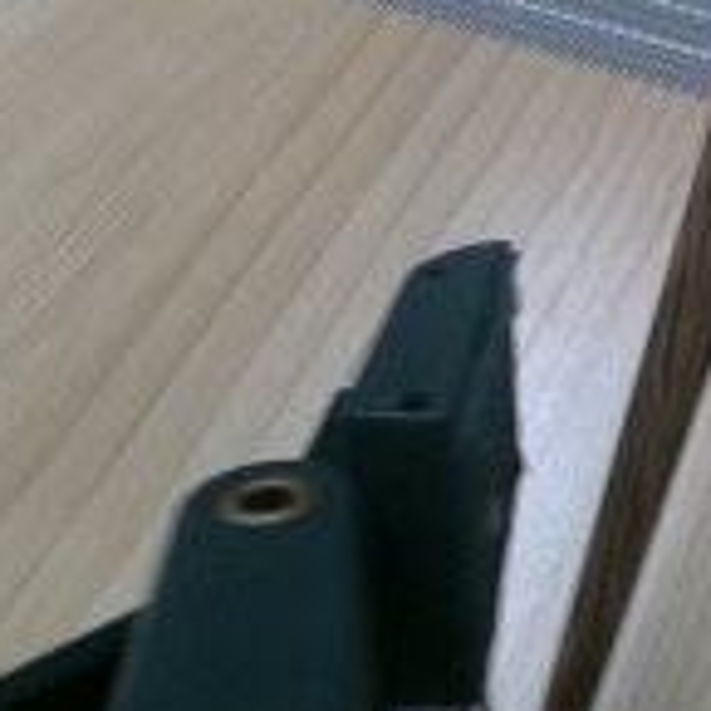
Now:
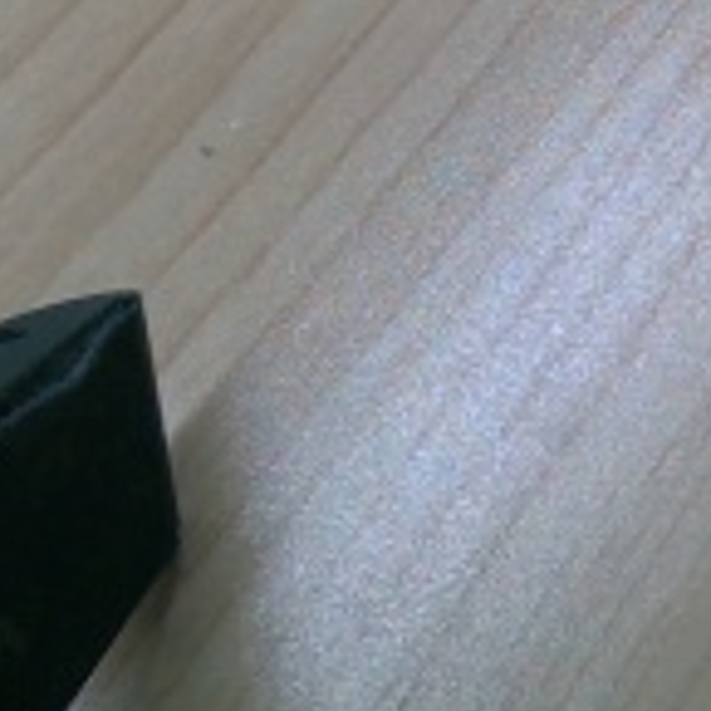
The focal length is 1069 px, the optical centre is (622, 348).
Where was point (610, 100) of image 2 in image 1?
hidden
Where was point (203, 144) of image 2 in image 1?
[175, 505]
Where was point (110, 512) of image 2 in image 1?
on the gripper
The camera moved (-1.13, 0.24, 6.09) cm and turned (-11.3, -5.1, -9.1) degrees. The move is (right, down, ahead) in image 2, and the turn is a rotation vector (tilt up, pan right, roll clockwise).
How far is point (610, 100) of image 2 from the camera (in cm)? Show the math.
Same point in image 1: hidden, so can't triangulate
Depth by eye ≈ 11.5 cm
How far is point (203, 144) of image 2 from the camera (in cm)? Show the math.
Same point in image 1: (175, 505)
Lens distortion: small
Corrected for the turn = (175, 505) rotated by (11.3, 5.1, 9.1) degrees = (282, 229)
Parallax in y = 229 − 144 = 85 px
Pixels from centre = 229 − 348 = -119 px
Depth = (focal length × move down − pixels from centre × move ahead) / parallax = (1069 × 0.24 − (-119) × 6.09) / 85 = (256.56 − (-724.71)) / 85 = 981.27 / 85 = 11.5 cm
